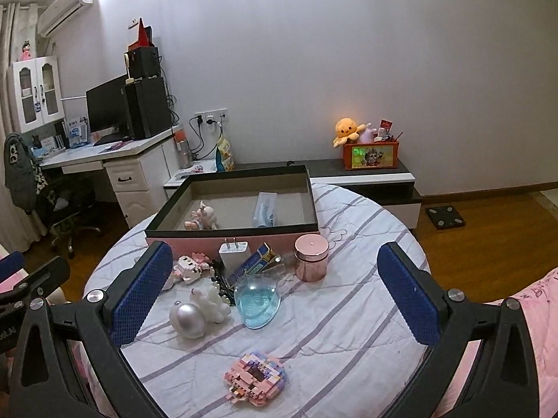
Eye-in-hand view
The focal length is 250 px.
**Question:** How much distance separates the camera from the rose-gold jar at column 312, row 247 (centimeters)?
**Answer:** 30.3

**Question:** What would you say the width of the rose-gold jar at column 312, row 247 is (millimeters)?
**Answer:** 41

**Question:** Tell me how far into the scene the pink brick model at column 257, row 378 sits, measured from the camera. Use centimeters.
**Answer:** 16.9

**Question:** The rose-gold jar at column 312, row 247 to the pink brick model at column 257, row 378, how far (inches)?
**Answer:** 7.0

